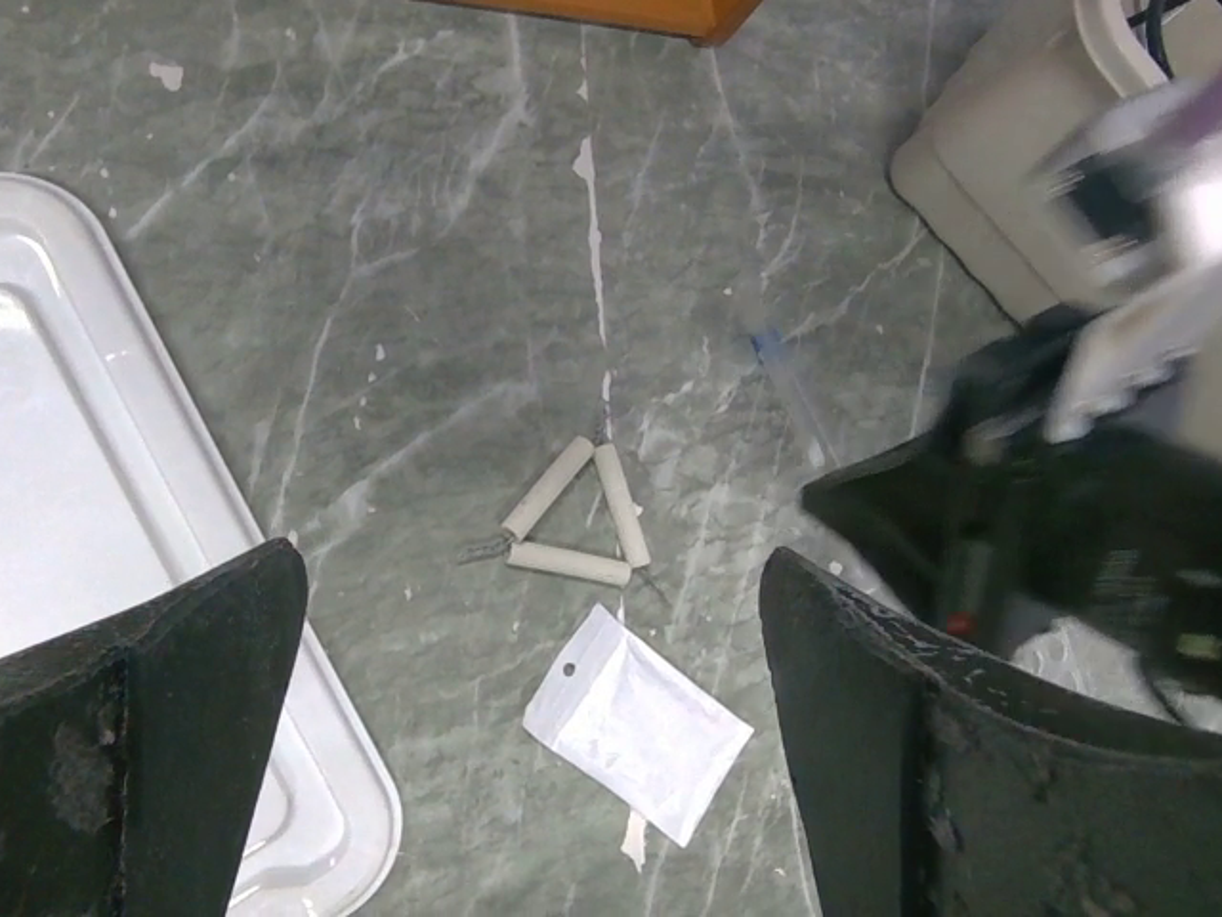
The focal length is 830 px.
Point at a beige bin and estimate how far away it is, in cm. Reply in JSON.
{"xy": [1056, 62], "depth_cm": 33.4}
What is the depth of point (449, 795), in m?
0.323
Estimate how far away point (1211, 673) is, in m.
0.196
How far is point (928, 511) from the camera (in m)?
0.263
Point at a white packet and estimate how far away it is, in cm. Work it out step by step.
Location: (623, 717)
Endpoints: (599, 780), (678, 673)
Apparent size = √((678 − 599)² + (780 − 673)²) = 133 px
Real size ≈ 5.6 cm
Distance = focal length × real size / apparent size = 830 × 5.6 / 133 = 34.9 cm
